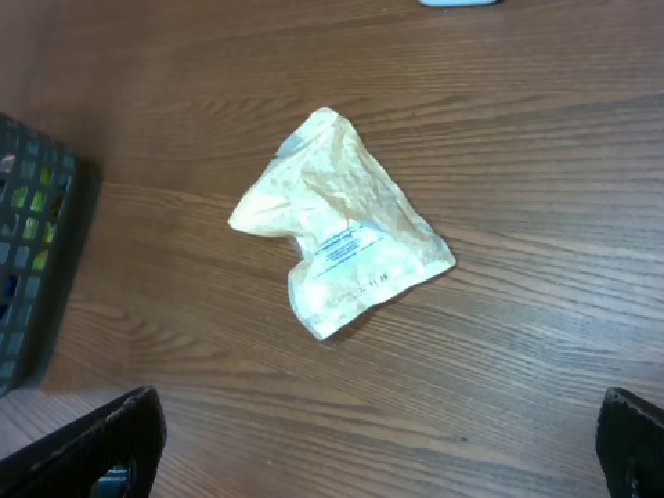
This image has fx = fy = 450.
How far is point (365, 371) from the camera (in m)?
0.39
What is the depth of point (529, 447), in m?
0.32
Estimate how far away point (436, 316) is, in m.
0.37
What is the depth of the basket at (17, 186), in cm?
56.2
